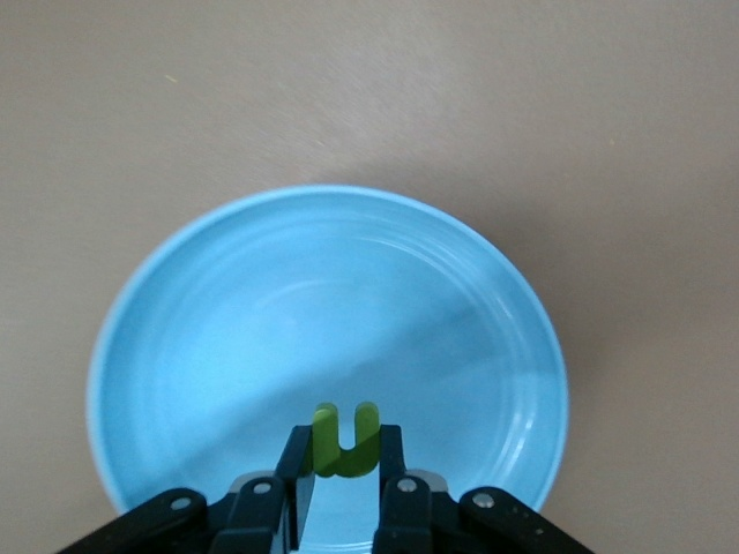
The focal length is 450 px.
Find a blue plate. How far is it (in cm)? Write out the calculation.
Pixel: (301, 297)
Edges: (96, 349), (557, 346)
Apparent size = sqrt((557 - 96)**2 + (349 - 346)**2) = 461 px
Actual size ~ 18.6 cm
Depth = focal length * actual size / apparent size = 450 * 18.6 / 461 = 18.2 cm
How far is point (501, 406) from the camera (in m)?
0.200
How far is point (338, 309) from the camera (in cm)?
19.5
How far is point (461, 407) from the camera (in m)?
0.203
